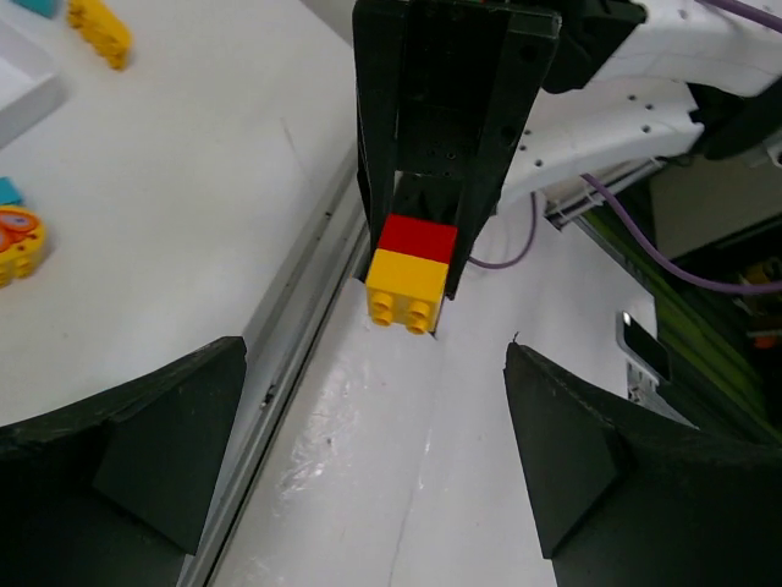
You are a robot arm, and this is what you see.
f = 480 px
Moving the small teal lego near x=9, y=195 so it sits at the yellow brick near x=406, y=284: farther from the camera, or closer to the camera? Closer
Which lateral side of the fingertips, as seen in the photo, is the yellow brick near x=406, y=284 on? Right
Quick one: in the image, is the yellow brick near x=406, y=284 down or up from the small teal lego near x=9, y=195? Down
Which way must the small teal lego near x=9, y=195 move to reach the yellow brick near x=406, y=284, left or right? Right
